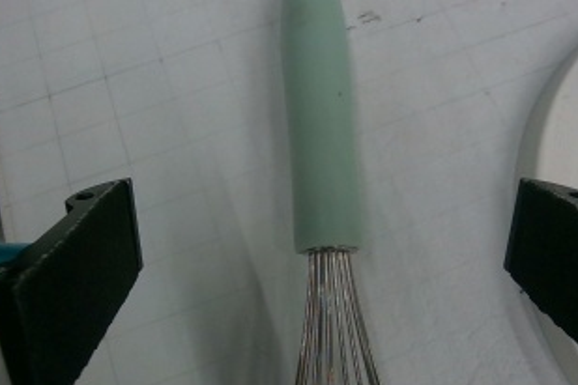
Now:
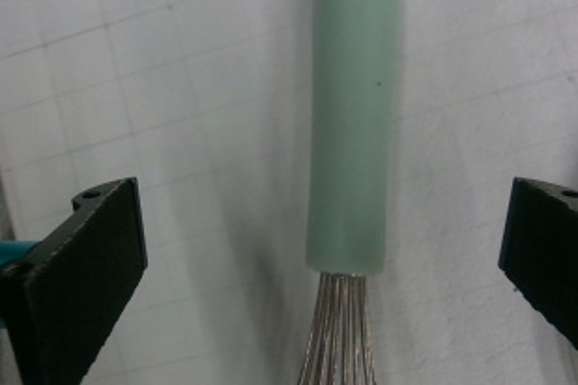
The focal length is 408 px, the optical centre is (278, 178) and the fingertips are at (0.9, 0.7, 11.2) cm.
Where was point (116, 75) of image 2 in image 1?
[115, 116]
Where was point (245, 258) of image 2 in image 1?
[236, 265]
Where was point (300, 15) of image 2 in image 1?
[270, 60]
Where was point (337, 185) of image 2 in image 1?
[315, 174]
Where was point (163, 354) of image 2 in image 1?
[160, 371]
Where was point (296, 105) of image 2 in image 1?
[272, 129]
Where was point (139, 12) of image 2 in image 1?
[135, 65]
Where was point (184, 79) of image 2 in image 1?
[175, 115]
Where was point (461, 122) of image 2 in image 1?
[409, 132]
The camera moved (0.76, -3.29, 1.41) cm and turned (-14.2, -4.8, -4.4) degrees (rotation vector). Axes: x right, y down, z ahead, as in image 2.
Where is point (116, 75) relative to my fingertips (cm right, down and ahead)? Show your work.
Match in image 1: (115, 116)
Lens distortion: small
Corrected for the turn = (115, 116) rotated by (14.2, 4.8, 4.4) degrees = (152, -2)
Shift in y = -2 - 75 = -77 px
Pixels from centre = -2 - 178 = -180 px
Depth = (focal length * move down - pixels from centre * move ahead) / shift = (408 * (-3.29) - (-180) * 1.41) / (-77) = (-1342.32 - (-253.8)) / (-77) = -1088.52 / (-77) = 14.1 cm
Right of the camera = (x - centre x) * depth / focal length = (116 - 278) * 14.1 / 408 = -5.6 cm
Down from the camera = (y - centre y) * depth / focal length = (75 - 178) * 14.1 / 408 = -3.6 cm
Offset = (right, down, depth) - fingertips = (-5.6, -3.6, 14.1) - (0.9, 0.7, 11.2) = (-6.5, -4.3, 2.9) cm
Between the fingers? no
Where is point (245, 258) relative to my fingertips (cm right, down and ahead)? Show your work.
Match in image 1: (236, 265)
Lens distortion: small
Corrected for the turn = (236, 265) rotated by (14.2, 4.8, 4.4) degrees = (268, 160)
Shift in y = 160 - 258 = -98 px
Pixels from centre = 160 - 178 = -18 px
Depth = (focal length * move down - pixels from centre * move ahead) / shift = (408 * (-3.29) - (-18) * 1.41) / (-98) = (-1342.32 - (-25.38)) / (-98) = -1316.94 / (-98) = 13.4 cm
Right of the camera = (x - centre x) * depth / focal length = (245 - 278) * 13.4 / 408 = -1.1 cm
Down from the camera = (y - centre y) * depth / focal length = (258 - 178) * 13.4 / 408 = 2.6 cm
Offset = (right, down, depth) - fingertips = (-1.1, 2.6, 13.4) - (0.9, 0.7, 11.2) = (-2.0, 1.9, 2.2) cm
Between the fingers? no
